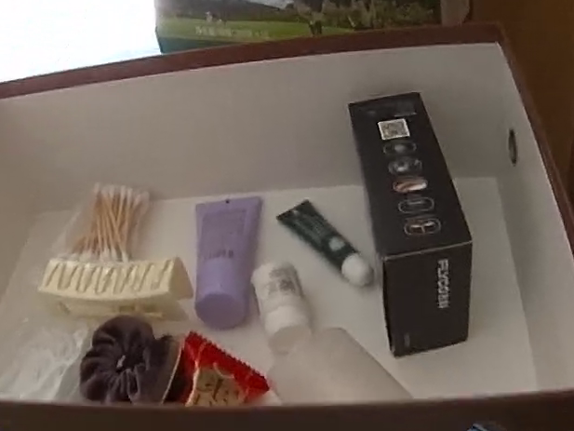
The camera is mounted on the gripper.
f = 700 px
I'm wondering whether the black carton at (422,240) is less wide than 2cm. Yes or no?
no
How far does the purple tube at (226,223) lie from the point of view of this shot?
around 45.4cm
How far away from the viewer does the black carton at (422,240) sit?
around 32.3cm
